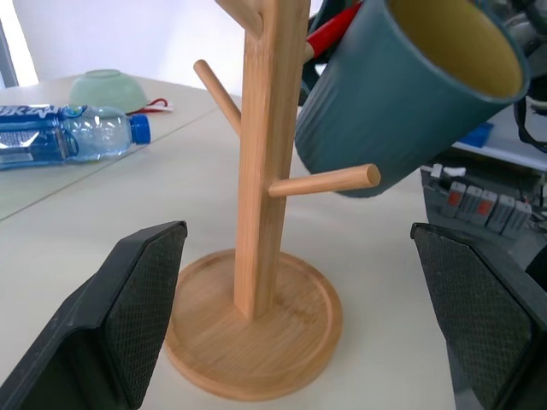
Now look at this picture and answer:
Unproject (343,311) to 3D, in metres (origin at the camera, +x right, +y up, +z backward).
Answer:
(0.054, -0.082, -0.261)

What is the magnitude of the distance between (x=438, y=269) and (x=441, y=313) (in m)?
0.011

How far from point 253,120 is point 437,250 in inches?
4.07

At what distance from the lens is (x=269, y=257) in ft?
0.683

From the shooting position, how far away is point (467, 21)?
6.74 inches

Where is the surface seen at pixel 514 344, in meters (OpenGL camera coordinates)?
(0.044, -0.025, -0.061)

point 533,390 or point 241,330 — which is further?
point 241,330

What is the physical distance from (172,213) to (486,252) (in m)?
0.313

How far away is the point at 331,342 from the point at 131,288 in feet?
0.601

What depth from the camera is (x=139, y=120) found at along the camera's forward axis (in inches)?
17.14

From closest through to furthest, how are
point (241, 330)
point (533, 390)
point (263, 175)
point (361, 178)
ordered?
point (533, 390) < point (361, 178) < point (263, 175) < point (241, 330)

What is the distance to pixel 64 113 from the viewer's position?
1.248ft

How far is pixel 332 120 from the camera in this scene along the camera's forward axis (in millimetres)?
181

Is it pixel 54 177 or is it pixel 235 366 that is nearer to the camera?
pixel 235 366

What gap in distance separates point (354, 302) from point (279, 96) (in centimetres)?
18.3

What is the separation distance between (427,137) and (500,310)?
0.373 ft

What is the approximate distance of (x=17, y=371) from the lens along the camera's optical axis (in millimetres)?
54

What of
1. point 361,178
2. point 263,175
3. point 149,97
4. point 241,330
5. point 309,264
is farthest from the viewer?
point 149,97

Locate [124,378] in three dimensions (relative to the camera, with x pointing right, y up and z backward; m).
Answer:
(-0.029, -0.033, -0.064)

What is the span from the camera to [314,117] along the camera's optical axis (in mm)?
194

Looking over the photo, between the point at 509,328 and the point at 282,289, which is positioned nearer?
the point at 509,328

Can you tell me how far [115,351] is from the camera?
2.40 inches

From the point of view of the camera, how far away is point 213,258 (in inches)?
10.72
